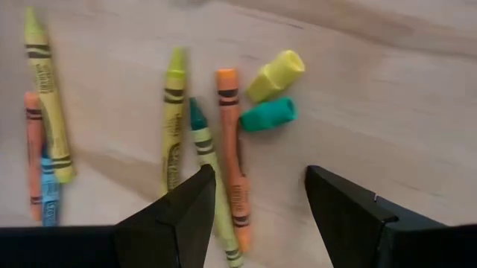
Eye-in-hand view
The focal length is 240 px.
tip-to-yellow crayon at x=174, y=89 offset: 0.03 meters to the left, 0.04 meters up, 0.01 meters back
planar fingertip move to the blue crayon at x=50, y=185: 0.10 meters to the left, 0.01 meters down
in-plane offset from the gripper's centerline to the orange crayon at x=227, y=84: 0.02 meters to the left, 0.04 meters up
